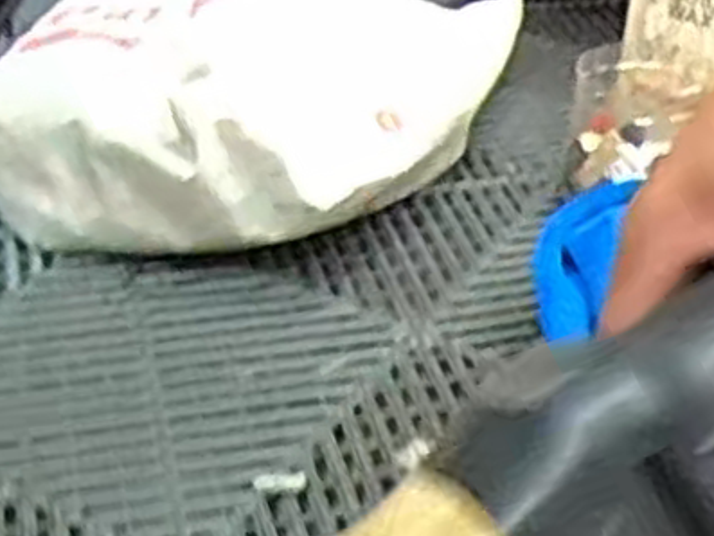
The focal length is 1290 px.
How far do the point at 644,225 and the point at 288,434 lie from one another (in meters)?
0.310

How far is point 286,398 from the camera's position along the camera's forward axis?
0.630 meters

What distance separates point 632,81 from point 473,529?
1.761ft

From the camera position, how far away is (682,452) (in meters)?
0.276

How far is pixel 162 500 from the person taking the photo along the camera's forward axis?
570 millimetres

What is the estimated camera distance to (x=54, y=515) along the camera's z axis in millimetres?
565

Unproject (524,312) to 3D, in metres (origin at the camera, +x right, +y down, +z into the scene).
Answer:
(0.089, 0.024, 0.689)

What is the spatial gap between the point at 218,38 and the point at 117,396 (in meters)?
0.298

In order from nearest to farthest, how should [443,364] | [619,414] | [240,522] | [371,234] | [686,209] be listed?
[619,414] → [686,209] → [240,522] → [443,364] → [371,234]

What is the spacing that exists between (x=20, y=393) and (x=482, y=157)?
33.8cm

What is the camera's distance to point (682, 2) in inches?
29.24

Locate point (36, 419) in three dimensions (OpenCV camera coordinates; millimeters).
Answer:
(-150, 71, 613)

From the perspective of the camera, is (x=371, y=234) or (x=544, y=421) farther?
(x=371, y=234)

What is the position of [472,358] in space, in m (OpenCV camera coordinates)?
(0.059, 0.047, 0.666)

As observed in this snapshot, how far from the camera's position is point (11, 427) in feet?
1.994

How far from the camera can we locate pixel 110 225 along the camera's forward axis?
2.325 feet

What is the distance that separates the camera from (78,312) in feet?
2.243

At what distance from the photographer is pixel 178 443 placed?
0.601 meters

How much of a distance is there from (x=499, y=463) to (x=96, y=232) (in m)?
0.471

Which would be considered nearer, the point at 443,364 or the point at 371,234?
the point at 443,364

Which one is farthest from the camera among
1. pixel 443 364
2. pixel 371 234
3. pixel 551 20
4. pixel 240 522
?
pixel 551 20

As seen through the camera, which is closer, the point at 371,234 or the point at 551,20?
the point at 371,234

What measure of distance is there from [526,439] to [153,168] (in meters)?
0.438
